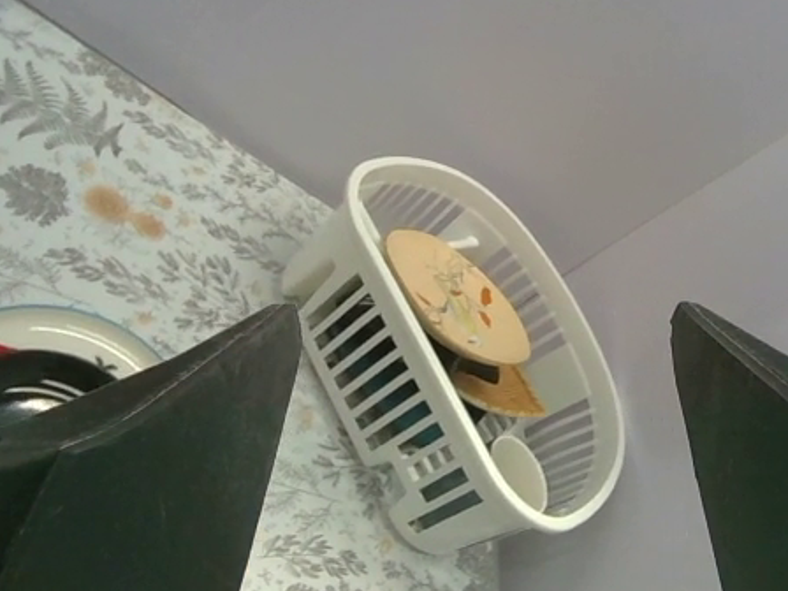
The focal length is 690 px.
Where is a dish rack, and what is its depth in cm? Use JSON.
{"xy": [408, 423], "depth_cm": 63.1}
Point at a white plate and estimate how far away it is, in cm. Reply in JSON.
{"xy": [25, 326], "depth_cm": 49.2}
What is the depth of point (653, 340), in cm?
82.9
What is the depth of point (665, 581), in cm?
65.0
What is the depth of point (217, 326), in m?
0.65
